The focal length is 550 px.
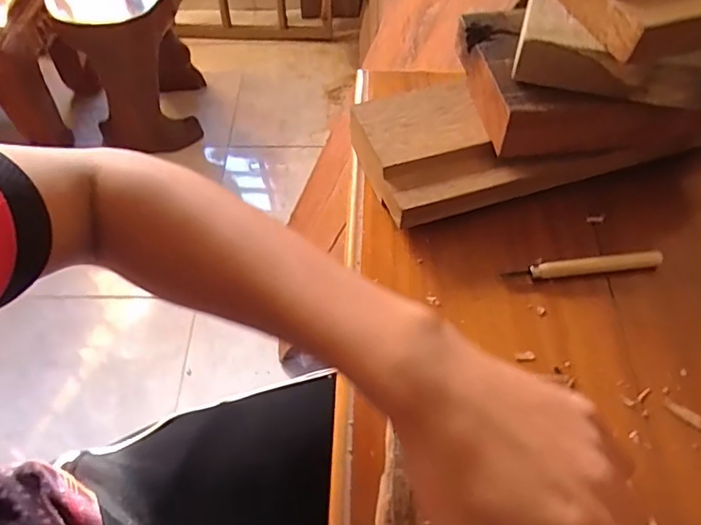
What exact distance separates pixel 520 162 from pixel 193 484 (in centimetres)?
36.9

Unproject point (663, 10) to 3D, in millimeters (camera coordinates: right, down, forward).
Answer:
(214, -173, 374)

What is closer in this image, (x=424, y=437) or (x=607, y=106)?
(x=424, y=437)

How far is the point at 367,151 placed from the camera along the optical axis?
1.597ft

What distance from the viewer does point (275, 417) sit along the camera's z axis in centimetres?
49.5

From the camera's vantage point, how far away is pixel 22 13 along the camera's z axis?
152.0cm

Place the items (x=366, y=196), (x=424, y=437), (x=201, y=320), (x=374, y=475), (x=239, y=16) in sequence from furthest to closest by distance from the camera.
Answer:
(x=239, y=16), (x=201, y=320), (x=366, y=196), (x=374, y=475), (x=424, y=437)

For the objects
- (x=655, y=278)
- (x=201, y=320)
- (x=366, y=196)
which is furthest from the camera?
(x=201, y=320)

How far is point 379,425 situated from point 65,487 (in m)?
0.25

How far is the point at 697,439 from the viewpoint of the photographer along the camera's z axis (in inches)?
14.23

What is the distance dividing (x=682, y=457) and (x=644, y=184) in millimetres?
247

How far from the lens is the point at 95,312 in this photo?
50.34 inches

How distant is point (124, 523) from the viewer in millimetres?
415

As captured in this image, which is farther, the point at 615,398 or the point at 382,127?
the point at 382,127

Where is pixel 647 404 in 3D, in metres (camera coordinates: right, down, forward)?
(0.204, 0.097, 0.375)

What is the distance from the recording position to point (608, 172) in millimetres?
485

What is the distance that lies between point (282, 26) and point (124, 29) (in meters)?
0.59

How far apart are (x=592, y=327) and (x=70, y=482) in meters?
0.41

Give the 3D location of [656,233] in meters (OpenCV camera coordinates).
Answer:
(0.262, -0.025, 0.469)

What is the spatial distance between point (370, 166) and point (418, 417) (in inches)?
11.64

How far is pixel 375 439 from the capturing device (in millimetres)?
364

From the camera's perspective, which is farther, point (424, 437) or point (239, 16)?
point (239, 16)

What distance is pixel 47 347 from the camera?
47.34 inches
